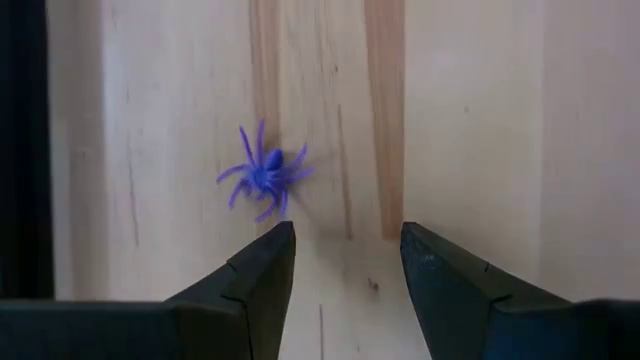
Q: How far is the spot at pixel (395, 109) located from the spot at pixel (110, 139)?
A) 2.2 cm
B) 10.5 cm
C) 4.8 cm
D) 22.9 cm
A: B) 10.5 cm
Q: What's the depth of the spot at pixel (350, 75) in this frame?
A) 10.8 cm
B) 21.1 cm
A: A) 10.8 cm
Q: For the log: distance between the spot at pixel (235, 33) and the spot at pixel (175, 152)?
A) 2.5 cm
B) 4.8 cm
A: B) 4.8 cm
Q: Give the depth of the spot at pixel (175, 152) relative to the camera.
A) 11.8 cm
B) 7.0 cm
C) 19.9 cm
A: A) 11.8 cm
Q: Checking: how far is the spot at pixel (412, 209) from my camera right now?
A) 4.9 cm
B) 23.1 cm
C) 10.7 cm
D) 49.9 cm
A: C) 10.7 cm
